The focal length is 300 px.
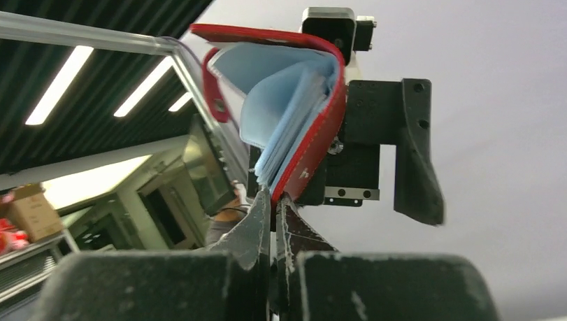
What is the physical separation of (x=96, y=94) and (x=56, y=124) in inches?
19.59

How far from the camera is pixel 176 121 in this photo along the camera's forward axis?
176.63 inches

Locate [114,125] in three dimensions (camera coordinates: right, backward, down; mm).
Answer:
(-2033, -3575, -420)

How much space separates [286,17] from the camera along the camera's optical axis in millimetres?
649

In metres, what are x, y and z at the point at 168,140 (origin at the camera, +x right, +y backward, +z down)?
(-1.869, -4.883, -0.330)

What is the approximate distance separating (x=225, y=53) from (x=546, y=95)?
0.597m

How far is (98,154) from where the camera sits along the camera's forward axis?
3.996 m

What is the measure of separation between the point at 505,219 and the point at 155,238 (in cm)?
528.3

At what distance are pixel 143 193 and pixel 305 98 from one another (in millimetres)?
5542

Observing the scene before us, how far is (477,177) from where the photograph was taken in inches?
22.91

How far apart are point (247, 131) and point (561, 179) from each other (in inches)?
24.61

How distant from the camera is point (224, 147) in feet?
2.555

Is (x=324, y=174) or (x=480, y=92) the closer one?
(x=324, y=174)

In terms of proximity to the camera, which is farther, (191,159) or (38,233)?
(38,233)

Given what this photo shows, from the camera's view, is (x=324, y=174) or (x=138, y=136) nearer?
(x=324, y=174)

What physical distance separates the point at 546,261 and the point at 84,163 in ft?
14.547

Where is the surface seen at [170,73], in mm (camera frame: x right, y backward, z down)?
(-1254, -3317, -968)

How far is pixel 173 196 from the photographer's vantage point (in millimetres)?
5099

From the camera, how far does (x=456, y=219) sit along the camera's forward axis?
61.4 cm

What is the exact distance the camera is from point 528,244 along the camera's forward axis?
569mm

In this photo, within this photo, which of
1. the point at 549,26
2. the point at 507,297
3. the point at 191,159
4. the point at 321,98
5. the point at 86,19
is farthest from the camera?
the point at 86,19

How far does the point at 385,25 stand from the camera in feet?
1.949

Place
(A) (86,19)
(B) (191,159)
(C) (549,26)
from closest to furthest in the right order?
(C) (549,26)
(B) (191,159)
(A) (86,19)
